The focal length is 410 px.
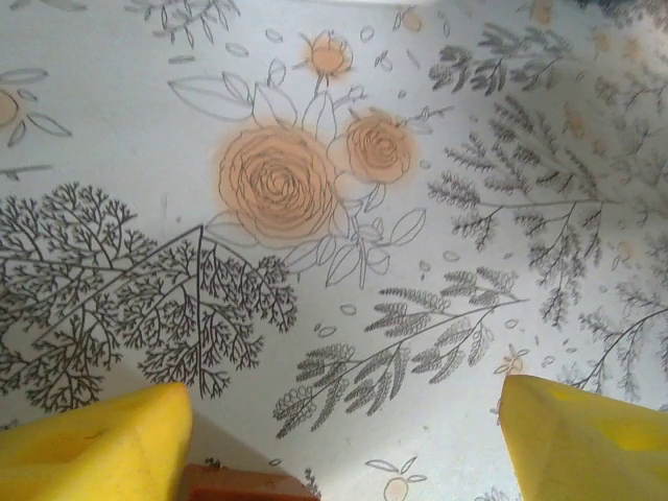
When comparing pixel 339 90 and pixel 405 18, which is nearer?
pixel 339 90

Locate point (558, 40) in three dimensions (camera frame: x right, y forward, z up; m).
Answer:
(0.117, 0.213, 0.112)

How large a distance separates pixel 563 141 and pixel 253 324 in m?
0.172

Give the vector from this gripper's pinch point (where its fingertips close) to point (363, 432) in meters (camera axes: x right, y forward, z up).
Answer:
(0.006, 0.032, -0.022)

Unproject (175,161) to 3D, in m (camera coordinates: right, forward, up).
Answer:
(-0.048, 0.119, 0.027)

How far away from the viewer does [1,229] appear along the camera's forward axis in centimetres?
9.9

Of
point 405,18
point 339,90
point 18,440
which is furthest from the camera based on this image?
point 405,18

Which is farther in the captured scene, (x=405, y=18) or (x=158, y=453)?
(x=405, y=18)

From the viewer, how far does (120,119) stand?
0.379 ft

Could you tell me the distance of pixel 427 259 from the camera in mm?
149

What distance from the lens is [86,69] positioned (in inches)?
4.51

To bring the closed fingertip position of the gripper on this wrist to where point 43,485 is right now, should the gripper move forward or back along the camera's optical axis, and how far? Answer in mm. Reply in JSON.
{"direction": "back", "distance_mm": 37}

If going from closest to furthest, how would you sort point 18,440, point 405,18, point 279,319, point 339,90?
point 18,440, point 279,319, point 339,90, point 405,18

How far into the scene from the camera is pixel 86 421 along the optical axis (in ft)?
0.240

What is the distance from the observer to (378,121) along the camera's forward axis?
0.153 meters

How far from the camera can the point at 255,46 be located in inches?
5.44

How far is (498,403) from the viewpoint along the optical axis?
0.148 m

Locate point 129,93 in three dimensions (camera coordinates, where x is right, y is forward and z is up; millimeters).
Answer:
(-61, 118, 46)

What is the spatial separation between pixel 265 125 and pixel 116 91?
44 mm

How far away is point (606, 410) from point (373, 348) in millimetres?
71

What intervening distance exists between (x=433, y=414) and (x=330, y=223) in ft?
0.240

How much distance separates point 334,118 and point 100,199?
80mm

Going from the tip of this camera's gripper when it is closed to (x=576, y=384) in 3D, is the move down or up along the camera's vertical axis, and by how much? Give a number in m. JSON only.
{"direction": "down", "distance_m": 0.021}

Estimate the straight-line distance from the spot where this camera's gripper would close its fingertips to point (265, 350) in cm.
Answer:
3.4

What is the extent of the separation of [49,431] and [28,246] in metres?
0.051

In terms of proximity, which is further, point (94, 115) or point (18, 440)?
point (94, 115)

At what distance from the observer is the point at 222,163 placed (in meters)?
0.125
